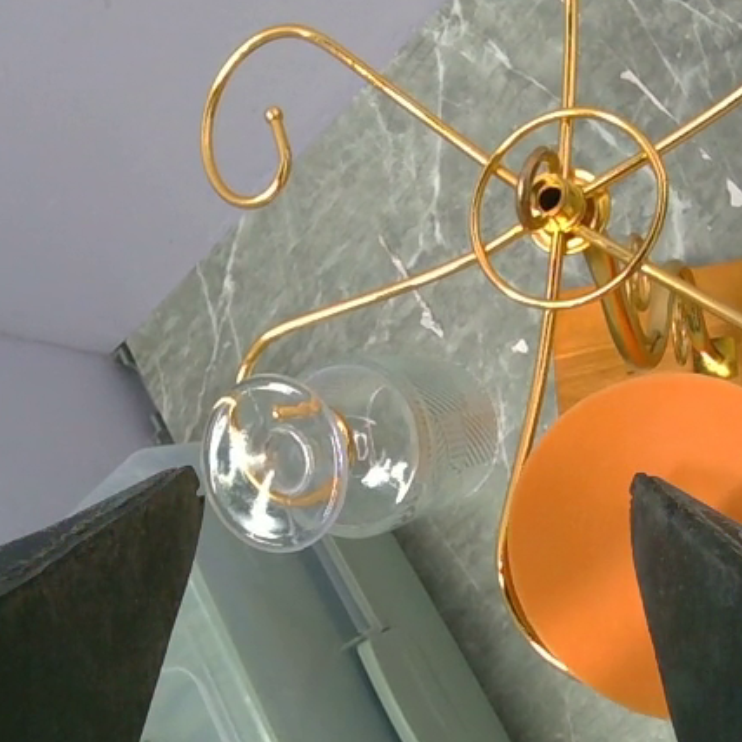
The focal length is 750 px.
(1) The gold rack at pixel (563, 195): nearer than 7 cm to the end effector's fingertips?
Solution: nope
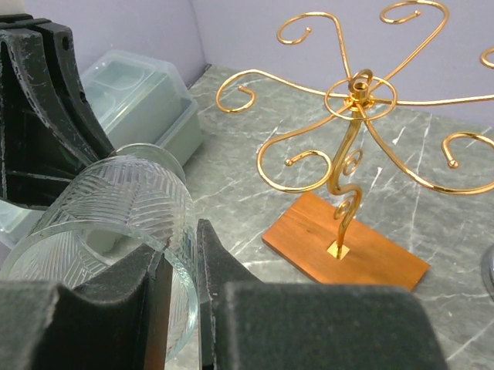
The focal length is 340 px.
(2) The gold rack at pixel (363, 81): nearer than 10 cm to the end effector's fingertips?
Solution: nope
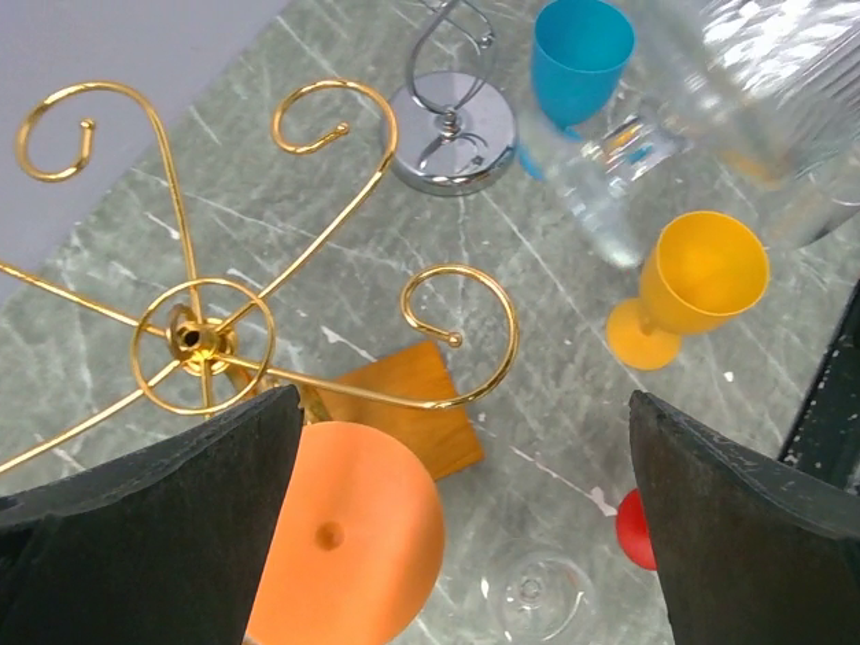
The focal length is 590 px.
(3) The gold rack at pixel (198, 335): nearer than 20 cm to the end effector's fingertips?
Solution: yep
